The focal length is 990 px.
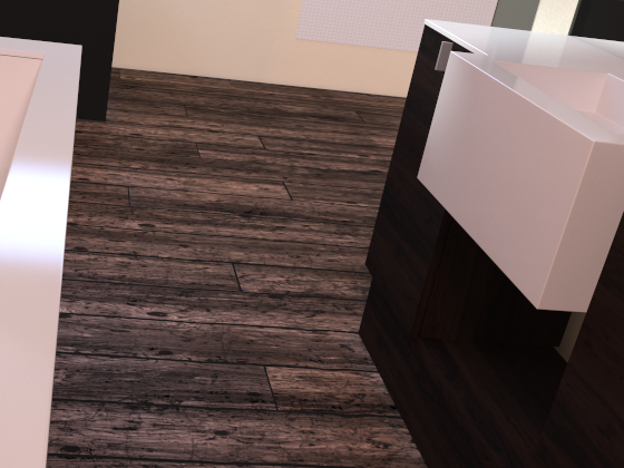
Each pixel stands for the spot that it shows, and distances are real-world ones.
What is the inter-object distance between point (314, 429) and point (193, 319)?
547mm

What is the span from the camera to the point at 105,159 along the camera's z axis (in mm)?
3736

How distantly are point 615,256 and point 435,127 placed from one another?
0.61 metres

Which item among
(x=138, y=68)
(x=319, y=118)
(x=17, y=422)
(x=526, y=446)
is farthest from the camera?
(x=138, y=68)

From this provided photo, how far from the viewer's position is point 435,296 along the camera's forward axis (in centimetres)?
222

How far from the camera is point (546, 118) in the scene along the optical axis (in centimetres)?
155

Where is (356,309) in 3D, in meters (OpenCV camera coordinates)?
(0.12, 0.21, 2.84)

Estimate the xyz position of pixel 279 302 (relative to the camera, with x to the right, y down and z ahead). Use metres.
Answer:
(-0.09, 0.19, 2.79)

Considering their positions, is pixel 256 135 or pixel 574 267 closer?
pixel 574 267

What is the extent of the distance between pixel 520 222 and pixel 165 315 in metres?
1.25

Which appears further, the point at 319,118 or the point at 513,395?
the point at 319,118

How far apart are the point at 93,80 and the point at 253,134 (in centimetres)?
75

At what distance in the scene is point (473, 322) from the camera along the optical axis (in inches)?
89.4

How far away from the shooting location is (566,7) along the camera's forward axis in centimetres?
251

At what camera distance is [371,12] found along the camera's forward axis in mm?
5407

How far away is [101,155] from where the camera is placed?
378cm

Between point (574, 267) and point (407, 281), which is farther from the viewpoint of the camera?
point (407, 281)

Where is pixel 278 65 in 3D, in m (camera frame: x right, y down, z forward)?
(-0.19, -0.93, 5.43)

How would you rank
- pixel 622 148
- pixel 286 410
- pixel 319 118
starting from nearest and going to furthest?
pixel 622 148 < pixel 286 410 < pixel 319 118

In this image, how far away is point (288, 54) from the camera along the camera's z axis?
17.8 ft

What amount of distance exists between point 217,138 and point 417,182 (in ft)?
6.83

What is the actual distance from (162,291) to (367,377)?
638 mm

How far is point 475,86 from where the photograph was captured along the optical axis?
1.83m
